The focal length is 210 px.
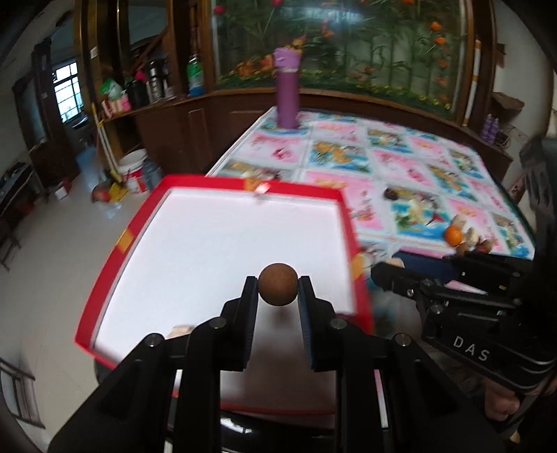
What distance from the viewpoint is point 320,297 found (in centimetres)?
19.6

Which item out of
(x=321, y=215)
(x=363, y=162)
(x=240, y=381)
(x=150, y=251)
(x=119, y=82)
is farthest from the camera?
(x=119, y=82)

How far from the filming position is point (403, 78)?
95.6 cm

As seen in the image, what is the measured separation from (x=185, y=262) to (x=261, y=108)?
1.289 metres

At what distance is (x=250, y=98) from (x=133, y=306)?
1361 mm

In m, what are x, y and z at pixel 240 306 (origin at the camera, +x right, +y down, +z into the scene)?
(-0.016, 0.034, 0.089)

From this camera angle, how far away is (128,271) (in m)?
0.200

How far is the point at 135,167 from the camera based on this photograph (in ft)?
4.613

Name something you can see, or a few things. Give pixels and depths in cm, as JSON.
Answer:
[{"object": "orange", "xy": [453, 235], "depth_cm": 22.8}, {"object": "dark fruit", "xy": [391, 193], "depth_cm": 30.2}, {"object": "brown round fruit", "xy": [277, 284], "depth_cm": 10.8}]

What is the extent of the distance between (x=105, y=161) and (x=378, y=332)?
2325 mm

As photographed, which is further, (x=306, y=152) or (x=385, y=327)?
(x=306, y=152)

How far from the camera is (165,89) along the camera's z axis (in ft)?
3.975

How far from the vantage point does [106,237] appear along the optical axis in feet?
4.116

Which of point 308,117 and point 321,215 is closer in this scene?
point 321,215

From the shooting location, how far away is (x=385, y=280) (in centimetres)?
13.0

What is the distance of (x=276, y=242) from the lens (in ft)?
0.797

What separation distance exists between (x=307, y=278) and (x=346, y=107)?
1331 mm

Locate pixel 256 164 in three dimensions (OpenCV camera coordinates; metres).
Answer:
(-0.036, -0.121, 0.382)
